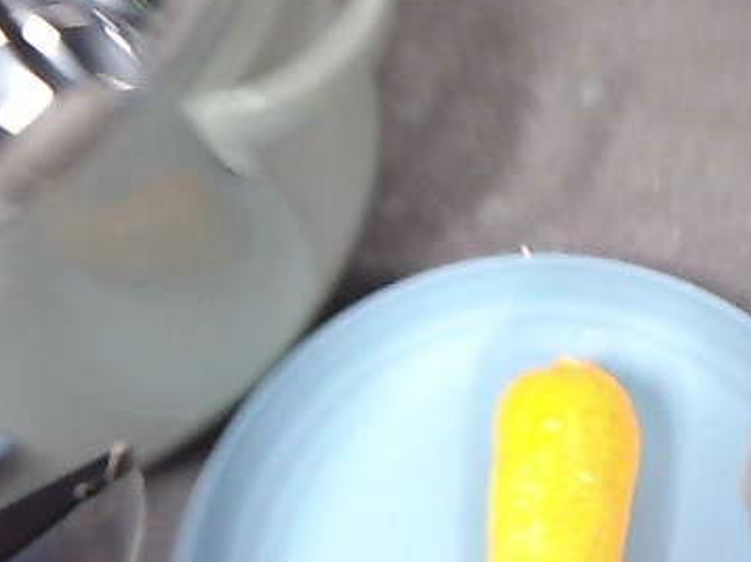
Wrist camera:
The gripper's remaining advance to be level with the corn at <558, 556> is 84 millimeters.
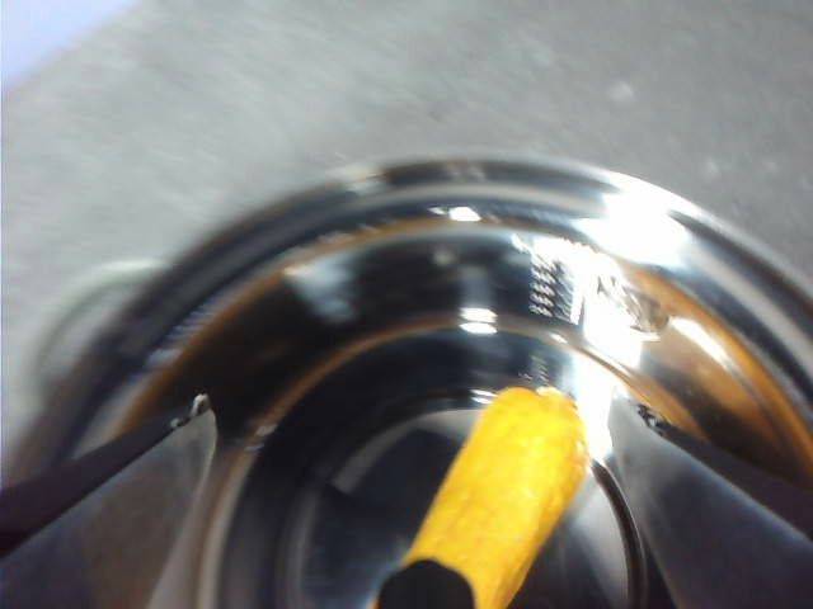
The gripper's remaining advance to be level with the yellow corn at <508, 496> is 32 millimeters.
